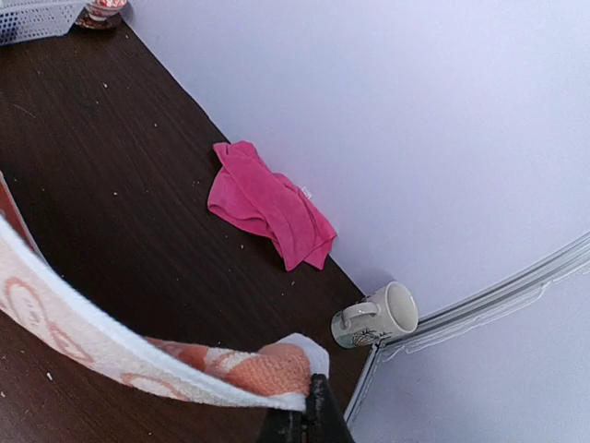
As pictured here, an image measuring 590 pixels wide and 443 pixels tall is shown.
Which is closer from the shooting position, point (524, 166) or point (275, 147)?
point (524, 166)

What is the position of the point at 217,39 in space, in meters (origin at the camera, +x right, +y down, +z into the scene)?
(-0.167, -0.364, 0.545)

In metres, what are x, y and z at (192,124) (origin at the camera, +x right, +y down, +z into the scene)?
(-0.219, -0.194, 0.593)

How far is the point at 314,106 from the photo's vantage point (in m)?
0.530

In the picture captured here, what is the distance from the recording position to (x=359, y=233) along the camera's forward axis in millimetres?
602

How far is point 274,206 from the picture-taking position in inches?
21.71

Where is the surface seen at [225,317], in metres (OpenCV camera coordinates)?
(-0.108, 0.143, 0.433)

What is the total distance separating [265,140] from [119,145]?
280mm

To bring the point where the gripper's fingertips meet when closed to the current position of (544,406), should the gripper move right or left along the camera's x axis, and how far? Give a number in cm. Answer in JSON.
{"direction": "right", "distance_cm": 31.0}

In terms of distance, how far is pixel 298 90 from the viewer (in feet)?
1.735

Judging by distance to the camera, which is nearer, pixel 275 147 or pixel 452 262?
pixel 452 262

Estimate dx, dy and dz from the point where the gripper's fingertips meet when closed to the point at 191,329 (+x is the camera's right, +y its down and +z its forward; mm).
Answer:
(-148, 95, 297)

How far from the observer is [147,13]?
22.89 inches

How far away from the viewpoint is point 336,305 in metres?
0.595

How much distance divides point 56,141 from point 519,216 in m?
0.765

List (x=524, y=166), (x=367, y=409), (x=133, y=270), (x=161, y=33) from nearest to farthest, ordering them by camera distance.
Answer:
(x=133, y=270) → (x=524, y=166) → (x=367, y=409) → (x=161, y=33)

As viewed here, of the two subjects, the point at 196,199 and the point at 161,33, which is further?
the point at 161,33

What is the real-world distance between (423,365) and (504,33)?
23.32 inches

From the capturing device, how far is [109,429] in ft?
0.826

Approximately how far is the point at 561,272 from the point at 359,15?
1.816 ft

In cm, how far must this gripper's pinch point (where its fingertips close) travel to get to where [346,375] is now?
48.7

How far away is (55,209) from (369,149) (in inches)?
19.68

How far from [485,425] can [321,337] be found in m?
0.316

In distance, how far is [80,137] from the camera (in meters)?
0.408

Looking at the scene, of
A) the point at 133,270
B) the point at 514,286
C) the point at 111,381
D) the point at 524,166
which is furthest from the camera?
the point at 514,286

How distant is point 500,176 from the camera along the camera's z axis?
1.428 ft

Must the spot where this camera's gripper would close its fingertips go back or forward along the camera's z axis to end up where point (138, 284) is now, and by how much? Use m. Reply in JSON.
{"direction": "forward", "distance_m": 0.281}
